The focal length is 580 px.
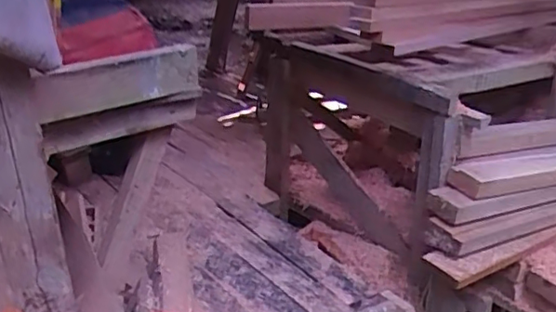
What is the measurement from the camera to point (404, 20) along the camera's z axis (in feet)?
5.583

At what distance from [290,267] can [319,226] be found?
0.302 m

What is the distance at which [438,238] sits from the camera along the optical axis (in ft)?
4.897

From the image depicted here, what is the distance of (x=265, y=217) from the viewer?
82.85 inches

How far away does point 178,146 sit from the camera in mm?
2628

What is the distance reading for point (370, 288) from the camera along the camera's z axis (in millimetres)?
1767

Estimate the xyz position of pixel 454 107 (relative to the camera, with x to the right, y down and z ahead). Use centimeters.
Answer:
(46.0, -12.7, 151.5)

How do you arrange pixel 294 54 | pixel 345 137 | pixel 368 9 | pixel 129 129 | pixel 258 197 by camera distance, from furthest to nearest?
pixel 345 137
pixel 258 197
pixel 294 54
pixel 368 9
pixel 129 129

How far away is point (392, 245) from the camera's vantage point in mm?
1884

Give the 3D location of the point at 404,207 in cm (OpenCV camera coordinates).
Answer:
(43.1, 17.5, 196.9)

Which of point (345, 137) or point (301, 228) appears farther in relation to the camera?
point (345, 137)

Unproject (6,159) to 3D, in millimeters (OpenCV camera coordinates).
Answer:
(-406, 5, 866)

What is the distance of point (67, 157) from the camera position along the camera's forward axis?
2171 mm

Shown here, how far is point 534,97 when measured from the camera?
82.79 inches

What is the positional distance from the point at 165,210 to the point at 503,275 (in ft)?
3.825

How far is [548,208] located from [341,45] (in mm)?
833

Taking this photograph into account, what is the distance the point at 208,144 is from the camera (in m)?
2.705

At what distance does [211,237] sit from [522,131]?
105.6 centimetres

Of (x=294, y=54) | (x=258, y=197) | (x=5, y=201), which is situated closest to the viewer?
(x=5, y=201)

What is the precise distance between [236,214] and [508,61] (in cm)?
107.0

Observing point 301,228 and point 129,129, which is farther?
point 301,228

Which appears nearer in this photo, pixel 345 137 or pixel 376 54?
pixel 376 54

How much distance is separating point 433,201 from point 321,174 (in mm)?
679
